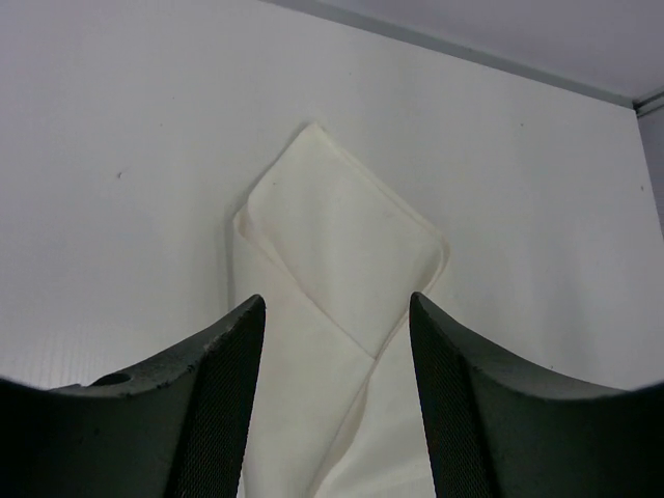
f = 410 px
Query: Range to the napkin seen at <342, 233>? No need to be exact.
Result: About 16 inches.
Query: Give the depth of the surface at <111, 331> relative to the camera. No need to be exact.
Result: About 12 inches.
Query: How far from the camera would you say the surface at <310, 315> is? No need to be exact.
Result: About 15 inches.
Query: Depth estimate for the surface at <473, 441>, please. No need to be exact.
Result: About 3 inches.
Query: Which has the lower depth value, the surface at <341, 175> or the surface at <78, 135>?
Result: The surface at <78, 135>.
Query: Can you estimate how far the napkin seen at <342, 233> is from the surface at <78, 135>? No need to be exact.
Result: About 9 inches.
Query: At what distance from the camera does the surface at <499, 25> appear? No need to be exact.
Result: About 20 inches.
